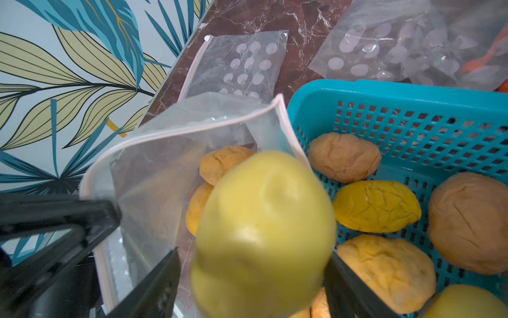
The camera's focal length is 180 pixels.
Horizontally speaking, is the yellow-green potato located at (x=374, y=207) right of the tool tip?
yes
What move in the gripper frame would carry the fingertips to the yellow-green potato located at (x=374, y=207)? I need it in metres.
right: 0.133 / down: 0.043 / forward: 0.087
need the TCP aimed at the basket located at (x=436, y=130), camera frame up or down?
up
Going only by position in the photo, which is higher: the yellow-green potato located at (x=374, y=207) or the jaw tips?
the yellow-green potato located at (x=374, y=207)
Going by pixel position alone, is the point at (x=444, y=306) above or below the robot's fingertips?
below
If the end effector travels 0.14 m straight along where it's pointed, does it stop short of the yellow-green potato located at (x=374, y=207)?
no
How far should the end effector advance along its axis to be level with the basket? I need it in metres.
0.107
